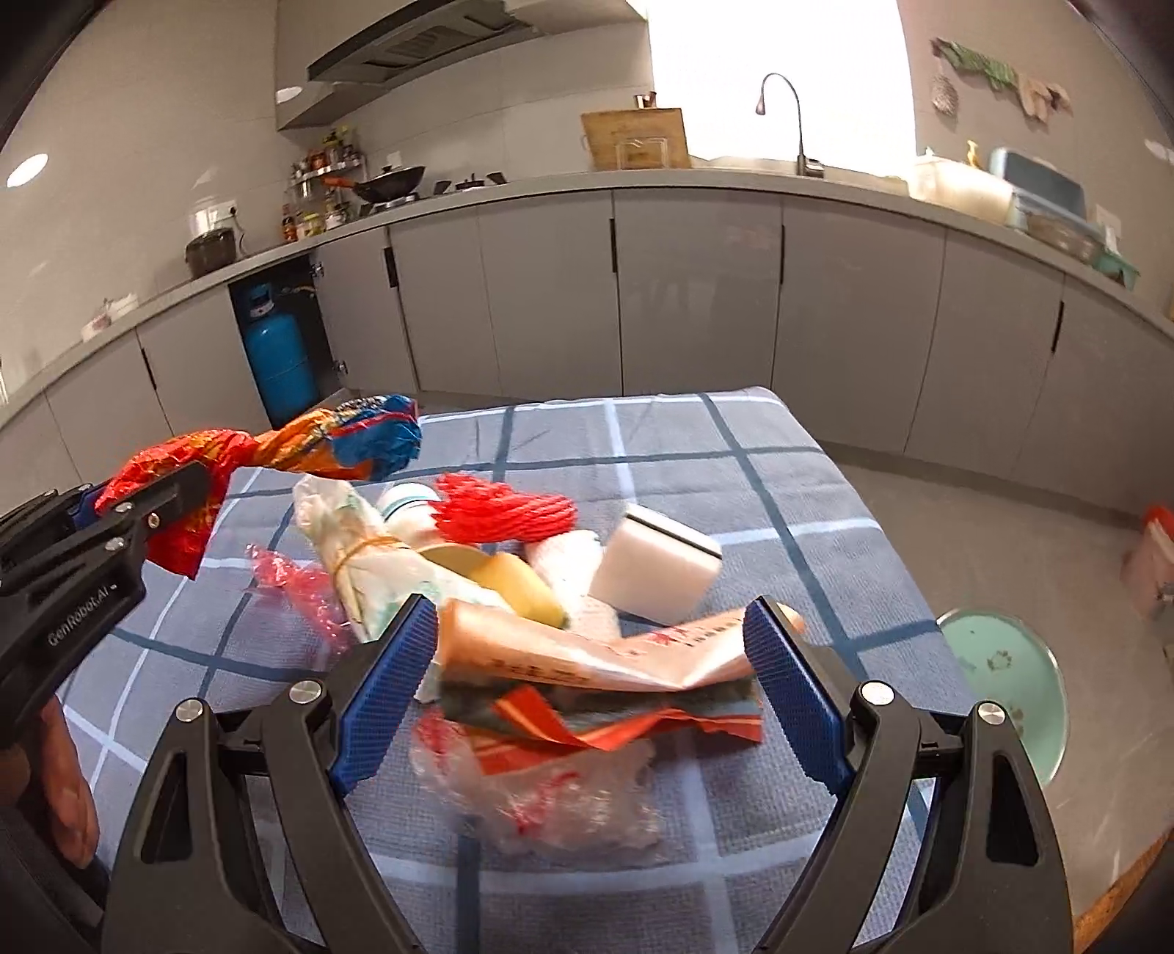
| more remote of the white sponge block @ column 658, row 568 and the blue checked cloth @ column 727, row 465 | the blue checked cloth |
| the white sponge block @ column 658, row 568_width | 58 millimeters |
